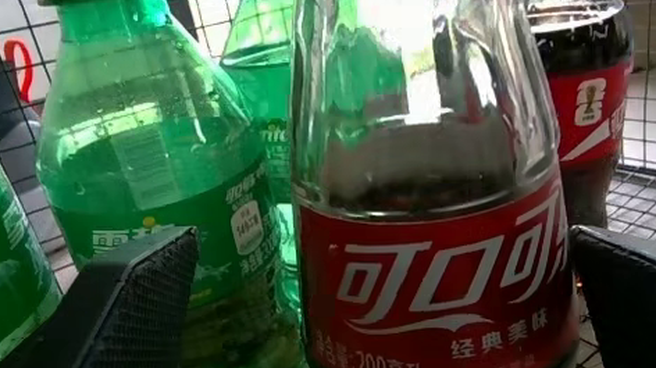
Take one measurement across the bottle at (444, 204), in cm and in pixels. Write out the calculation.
Actual size ≈ 4.3 cm
Edge pixels: (297, 216), (561, 196)
Size in pixels = √((561 - 297)² + (216 - 196)²) = 265 px
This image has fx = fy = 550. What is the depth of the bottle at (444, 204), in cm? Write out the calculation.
Distance from the camera = focal length · actual size / size in pixels = 550 · 4.3 / 265 = 8.9 cm
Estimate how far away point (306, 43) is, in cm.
8.8
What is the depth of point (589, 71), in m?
0.17
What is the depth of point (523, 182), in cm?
7.9
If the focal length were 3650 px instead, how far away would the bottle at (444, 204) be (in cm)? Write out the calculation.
Distance from the camera = focal length · actual size / size in pixels = 3650 · 4.3 / 265 = 59.2 cm
